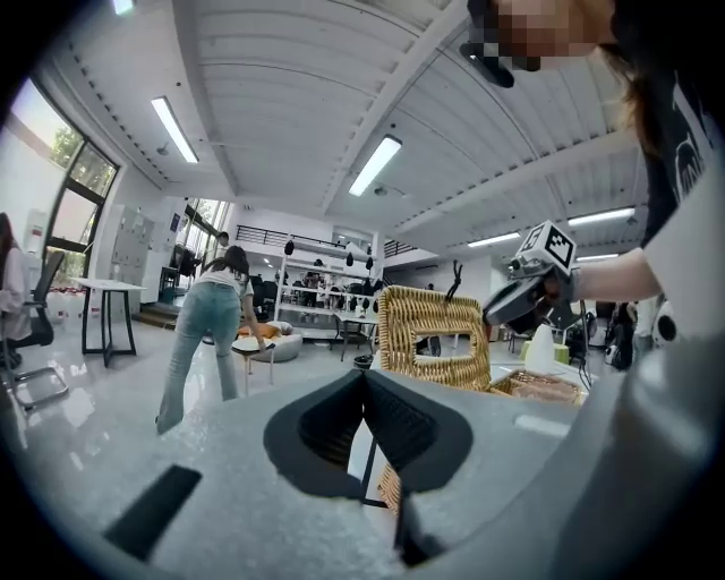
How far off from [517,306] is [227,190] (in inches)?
171.68

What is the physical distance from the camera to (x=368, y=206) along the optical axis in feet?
11.420

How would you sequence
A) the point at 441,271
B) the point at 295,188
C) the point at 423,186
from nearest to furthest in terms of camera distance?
the point at 423,186
the point at 295,188
the point at 441,271

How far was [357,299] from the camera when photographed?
3.416 meters

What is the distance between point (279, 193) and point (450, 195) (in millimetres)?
3345

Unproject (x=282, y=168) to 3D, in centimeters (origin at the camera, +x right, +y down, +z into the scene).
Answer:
(-133.1, -196.8, 236.2)

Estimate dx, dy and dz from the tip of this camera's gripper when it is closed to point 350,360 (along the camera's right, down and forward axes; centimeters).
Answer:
(-19.5, 109.5, 239.0)

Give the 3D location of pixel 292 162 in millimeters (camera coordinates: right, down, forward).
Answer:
(-1099, -1951, 2239)

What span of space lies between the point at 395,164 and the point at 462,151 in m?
0.945

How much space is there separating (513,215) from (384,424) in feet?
14.025

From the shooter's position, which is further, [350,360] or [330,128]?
[350,360]

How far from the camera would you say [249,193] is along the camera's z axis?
3001mm

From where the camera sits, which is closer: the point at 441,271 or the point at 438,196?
the point at 438,196

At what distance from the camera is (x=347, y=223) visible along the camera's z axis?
394.6 cm

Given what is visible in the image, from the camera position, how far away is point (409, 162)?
82.00 inches

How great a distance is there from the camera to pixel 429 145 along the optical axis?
1.714m

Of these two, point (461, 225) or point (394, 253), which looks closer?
point (461, 225)

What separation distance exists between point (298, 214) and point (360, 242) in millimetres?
2504

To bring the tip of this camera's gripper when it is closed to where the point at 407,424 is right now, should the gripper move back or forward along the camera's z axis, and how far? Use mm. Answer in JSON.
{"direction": "back", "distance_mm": 50}

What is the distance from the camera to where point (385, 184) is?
104.98 inches

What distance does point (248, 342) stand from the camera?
4.591ft

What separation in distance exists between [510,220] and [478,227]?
74.9 cm

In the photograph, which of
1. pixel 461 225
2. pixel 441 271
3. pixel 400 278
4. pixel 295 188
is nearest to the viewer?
pixel 295 188

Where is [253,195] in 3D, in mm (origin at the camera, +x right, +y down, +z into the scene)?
(-2335, -1942, 3033)

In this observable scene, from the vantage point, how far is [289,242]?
9.216ft

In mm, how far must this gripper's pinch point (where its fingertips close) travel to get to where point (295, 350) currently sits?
2468

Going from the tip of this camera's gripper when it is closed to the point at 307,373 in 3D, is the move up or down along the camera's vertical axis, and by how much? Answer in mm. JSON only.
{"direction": "down", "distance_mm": 1014}
